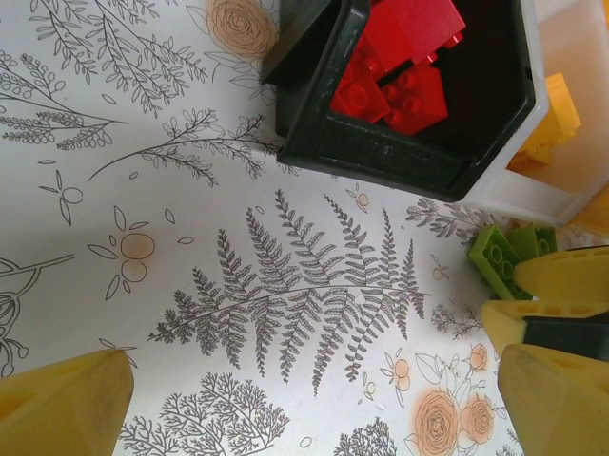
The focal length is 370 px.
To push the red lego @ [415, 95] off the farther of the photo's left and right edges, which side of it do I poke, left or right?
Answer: Right.
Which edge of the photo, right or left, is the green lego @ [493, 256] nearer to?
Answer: Right.
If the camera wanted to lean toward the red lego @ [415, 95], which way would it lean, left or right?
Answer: Right.
